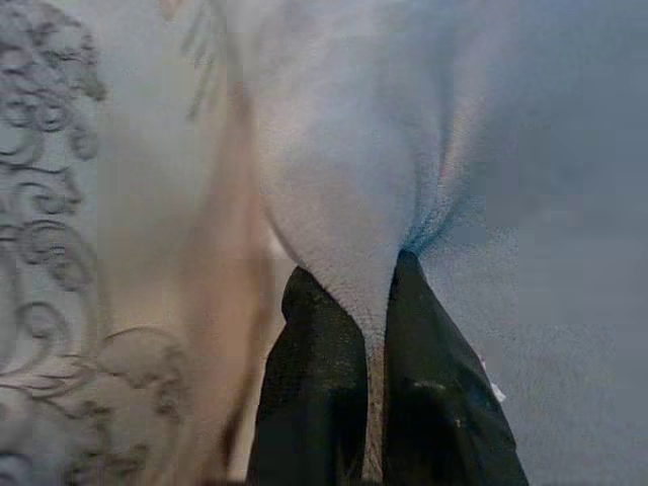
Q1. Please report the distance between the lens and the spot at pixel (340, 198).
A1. 74 mm

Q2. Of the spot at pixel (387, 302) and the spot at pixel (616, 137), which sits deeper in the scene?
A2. the spot at pixel (616, 137)

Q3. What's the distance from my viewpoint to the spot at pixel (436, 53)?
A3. 103 mm

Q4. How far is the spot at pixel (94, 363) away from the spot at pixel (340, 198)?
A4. 78 mm

